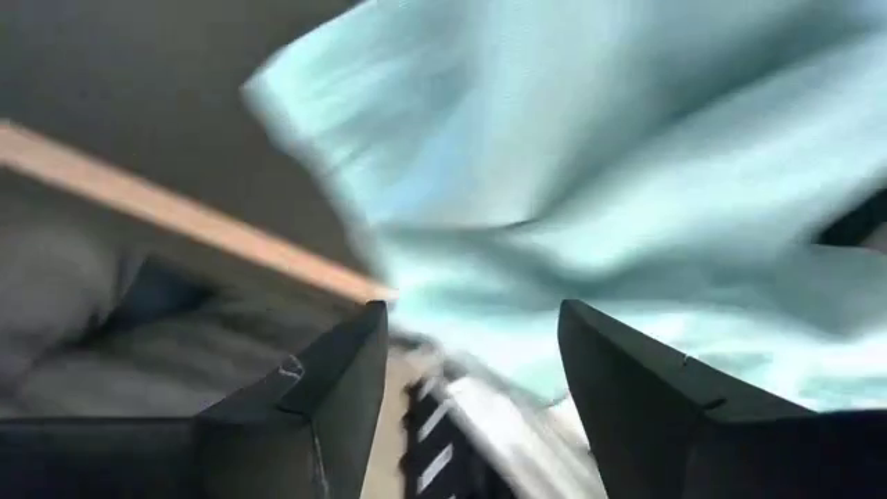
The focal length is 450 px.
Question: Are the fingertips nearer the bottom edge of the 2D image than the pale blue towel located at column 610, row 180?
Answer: Yes

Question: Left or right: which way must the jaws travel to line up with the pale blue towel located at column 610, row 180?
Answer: Right

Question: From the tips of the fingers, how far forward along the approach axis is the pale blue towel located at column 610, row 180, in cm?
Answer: 7.4 cm

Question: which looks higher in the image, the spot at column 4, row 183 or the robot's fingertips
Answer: The spot at column 4, row 183

